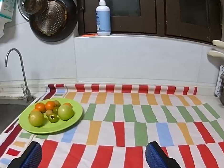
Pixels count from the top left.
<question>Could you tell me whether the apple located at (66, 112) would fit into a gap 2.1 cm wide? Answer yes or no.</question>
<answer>no</answer>
